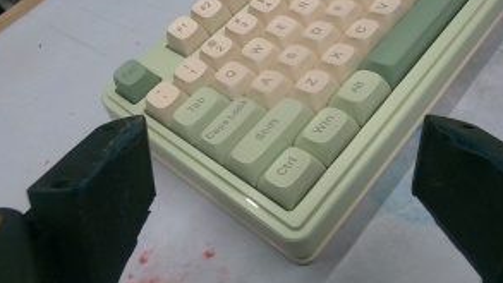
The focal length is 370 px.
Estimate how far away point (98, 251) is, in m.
0.08
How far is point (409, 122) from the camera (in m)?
0.16
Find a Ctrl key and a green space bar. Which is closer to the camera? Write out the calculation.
Ctrl key: pixel (296, 170), depth ≈ 14.0 cm
Green space bar: pixel (397, 54), depth ≈ 16.1 cm
Depths: 14.0 < 16.1
Answer: Ctrl key
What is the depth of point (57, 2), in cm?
35.6
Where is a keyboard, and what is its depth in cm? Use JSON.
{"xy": [285, 86], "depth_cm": 16.8}
